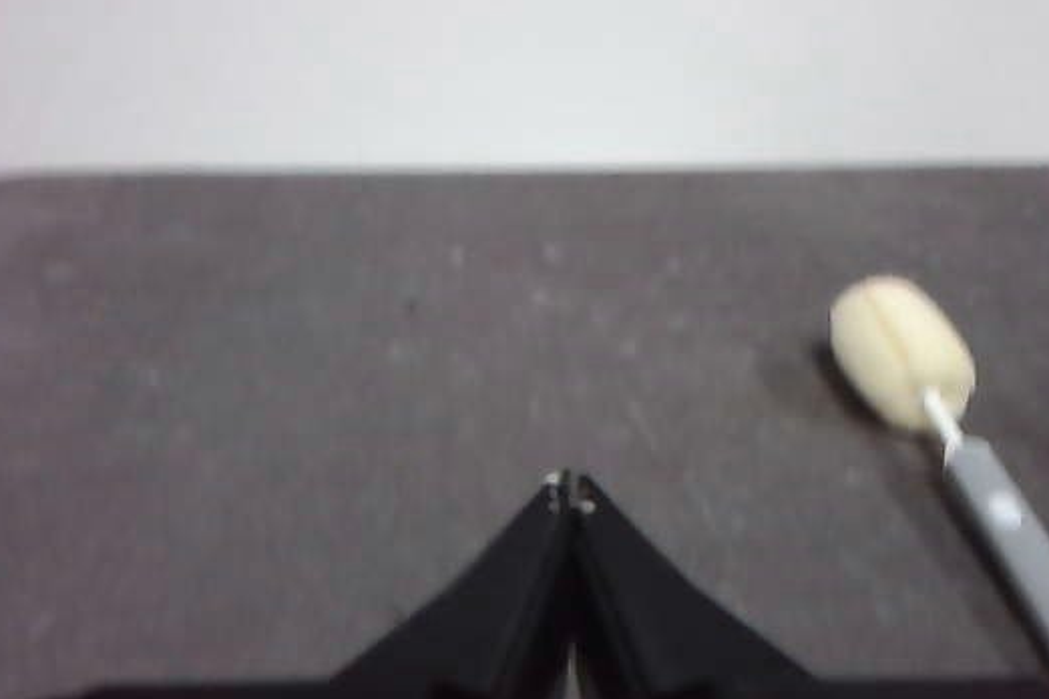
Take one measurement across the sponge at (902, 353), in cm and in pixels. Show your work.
True span ≈ 5.1 cm
Edges: (857, 387), (947, 320)
Span in the image = √((947 - 857)² + (387 - 320)²) = 112 px
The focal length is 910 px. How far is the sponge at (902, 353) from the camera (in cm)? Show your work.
Depth = focal length × true span / span in the image = 910 × 5.1 / 112 = 41.4 cm
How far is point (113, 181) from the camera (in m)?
0.708
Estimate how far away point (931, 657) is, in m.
0.304
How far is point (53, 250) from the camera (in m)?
0.585
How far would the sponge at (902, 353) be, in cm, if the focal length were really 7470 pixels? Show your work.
Depth = focal length × true span / span in the image = 7470 × 5.1 / 112 = 340.2 cm
